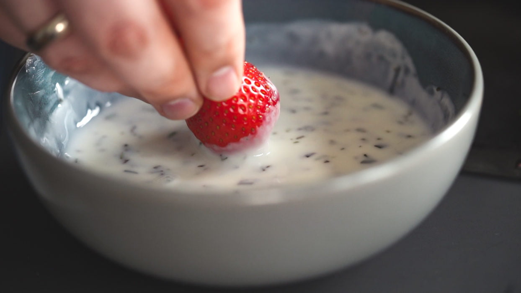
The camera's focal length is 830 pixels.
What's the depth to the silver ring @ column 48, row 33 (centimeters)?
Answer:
around 24.0cm
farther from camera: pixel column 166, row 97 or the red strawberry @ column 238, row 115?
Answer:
the red strawberry @ column 238, row 115
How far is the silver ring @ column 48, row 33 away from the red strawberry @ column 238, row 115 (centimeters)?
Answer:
around 9.1cm
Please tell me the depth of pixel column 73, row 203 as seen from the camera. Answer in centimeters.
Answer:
around 24.7cm
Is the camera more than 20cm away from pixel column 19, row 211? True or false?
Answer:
true
